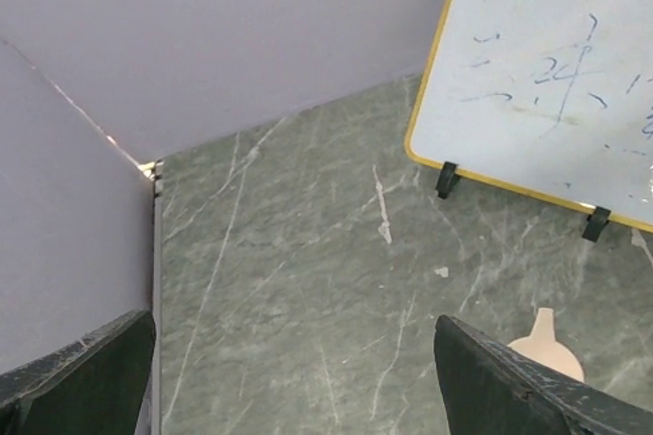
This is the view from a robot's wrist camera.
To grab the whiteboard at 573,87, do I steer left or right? right
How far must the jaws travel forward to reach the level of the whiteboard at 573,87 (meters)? about 0.347 m
